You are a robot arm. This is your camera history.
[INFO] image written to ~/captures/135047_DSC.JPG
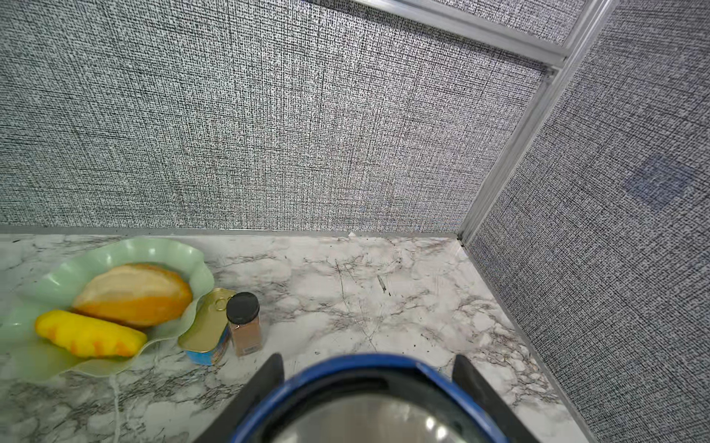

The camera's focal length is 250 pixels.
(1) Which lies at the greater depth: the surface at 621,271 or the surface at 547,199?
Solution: The surface at 547,199
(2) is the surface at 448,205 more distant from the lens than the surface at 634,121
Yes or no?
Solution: Yes
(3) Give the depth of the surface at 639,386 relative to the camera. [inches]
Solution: 16in
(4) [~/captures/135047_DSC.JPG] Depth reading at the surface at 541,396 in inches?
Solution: 18in
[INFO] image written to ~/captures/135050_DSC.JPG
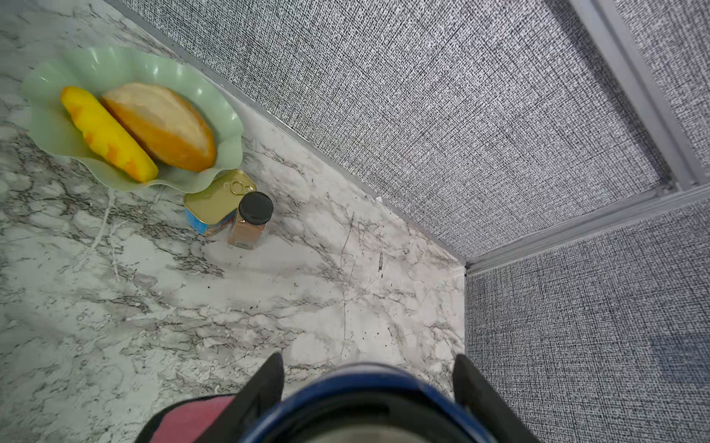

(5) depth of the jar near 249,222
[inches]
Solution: 13in
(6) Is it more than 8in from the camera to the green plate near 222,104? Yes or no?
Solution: Yes
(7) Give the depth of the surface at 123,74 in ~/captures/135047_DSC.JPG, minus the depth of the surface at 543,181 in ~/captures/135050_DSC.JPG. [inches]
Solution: -5in
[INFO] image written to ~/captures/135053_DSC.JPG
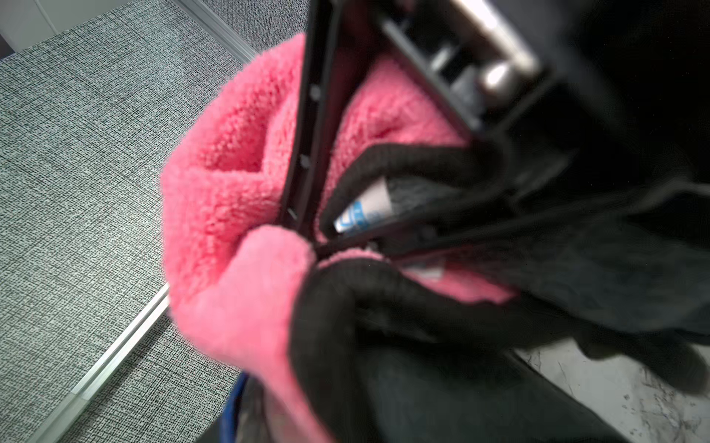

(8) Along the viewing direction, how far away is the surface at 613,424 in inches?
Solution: 10in
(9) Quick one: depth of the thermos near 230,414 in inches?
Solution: 3in
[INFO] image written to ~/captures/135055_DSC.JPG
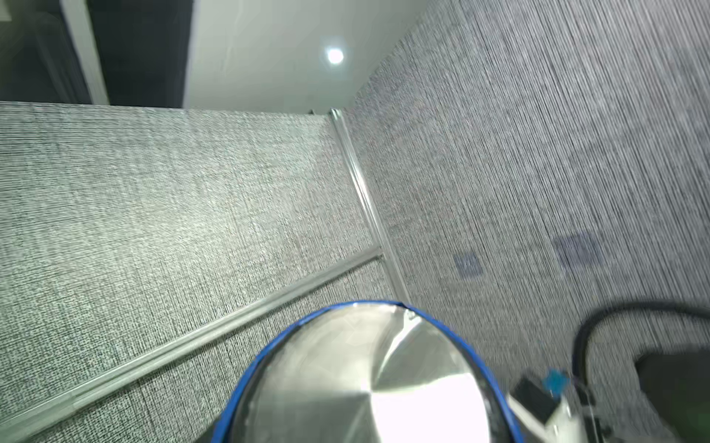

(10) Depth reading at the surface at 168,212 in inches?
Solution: 21in
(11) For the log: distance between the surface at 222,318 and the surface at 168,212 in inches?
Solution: 9in
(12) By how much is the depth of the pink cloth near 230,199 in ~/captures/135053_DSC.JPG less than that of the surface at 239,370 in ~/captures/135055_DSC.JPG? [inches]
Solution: 19in
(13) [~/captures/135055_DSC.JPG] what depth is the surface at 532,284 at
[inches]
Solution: 22in
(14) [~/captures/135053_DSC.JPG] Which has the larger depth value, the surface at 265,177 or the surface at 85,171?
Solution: The surface at 85,171
